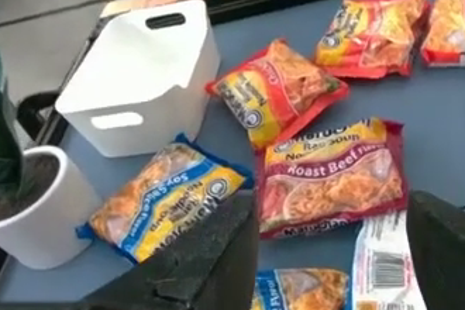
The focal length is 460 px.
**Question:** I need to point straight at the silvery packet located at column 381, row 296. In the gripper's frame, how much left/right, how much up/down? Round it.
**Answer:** 5 centimetres to the right, then 15 centimetres down

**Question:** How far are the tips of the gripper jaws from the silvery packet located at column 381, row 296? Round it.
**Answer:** 22 centimetres

